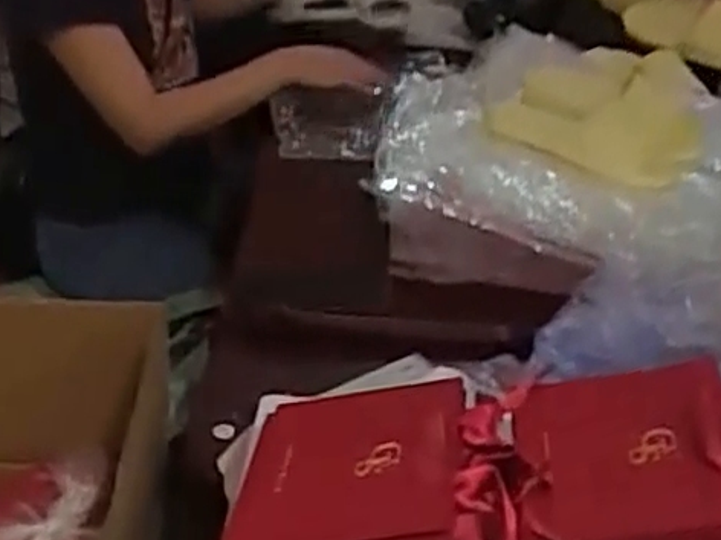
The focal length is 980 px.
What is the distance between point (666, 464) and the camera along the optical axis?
2.029 ft

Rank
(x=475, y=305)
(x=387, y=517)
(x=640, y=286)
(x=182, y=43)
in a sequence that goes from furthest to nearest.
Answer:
(x=182, y=43), (x=475, y=305), (x=640, y=286), (x=387, y=517)

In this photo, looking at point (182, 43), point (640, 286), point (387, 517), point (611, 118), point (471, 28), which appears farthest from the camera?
point (471, 28)

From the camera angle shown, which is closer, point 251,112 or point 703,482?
point 703,482

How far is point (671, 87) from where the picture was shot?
4.407 feet

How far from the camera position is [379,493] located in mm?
603

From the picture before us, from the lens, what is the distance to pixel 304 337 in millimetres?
1019

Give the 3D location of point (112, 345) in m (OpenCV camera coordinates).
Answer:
(-0.227, 0.069, 0.894)

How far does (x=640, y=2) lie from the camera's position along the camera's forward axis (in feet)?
6.174

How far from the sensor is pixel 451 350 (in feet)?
3.159

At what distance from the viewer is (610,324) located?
30.62 inches

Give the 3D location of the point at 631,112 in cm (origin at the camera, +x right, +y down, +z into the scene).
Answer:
(35.7, -20.8, 129.9)

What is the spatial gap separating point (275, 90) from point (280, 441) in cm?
99.5

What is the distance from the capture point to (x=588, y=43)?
166.1 cm

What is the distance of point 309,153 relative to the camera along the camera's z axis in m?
1.366

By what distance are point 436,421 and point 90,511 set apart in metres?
0.378

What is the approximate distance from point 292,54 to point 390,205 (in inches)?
18.19

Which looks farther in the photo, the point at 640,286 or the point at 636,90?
the point at 636,90

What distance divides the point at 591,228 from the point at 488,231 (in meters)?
0.113

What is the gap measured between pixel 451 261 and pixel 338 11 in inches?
30.82

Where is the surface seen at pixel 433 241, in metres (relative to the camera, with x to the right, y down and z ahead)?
(0.082, -0.032, 1.109)

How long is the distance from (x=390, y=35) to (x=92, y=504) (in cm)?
101.9
